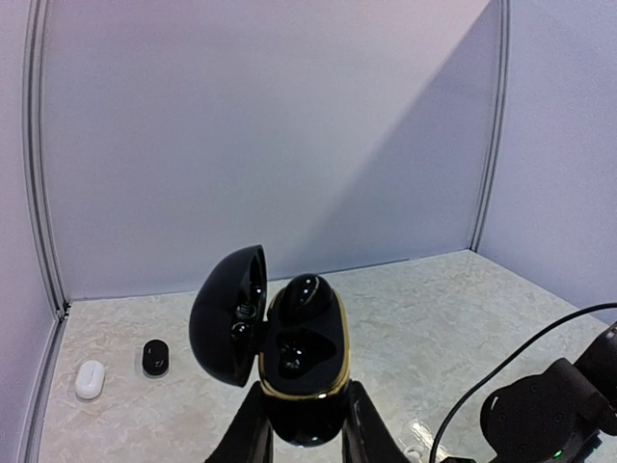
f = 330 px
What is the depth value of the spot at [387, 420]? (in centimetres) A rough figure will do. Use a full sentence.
The depth of the spot at [387, 420] is 37 cm.
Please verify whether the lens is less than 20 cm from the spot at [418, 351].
no
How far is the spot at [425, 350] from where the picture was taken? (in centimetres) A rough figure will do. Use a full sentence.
The estimated depth of the spot at [425, 350] from the camera is 51 cm.
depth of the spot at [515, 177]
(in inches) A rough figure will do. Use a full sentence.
The spot at [515, 177] appears at a camera distance of 34 in.
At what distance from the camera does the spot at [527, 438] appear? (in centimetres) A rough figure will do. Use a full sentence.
The camera sees the spot at [527, 438] at a depth of 13 cm.
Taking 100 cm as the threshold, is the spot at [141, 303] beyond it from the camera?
no
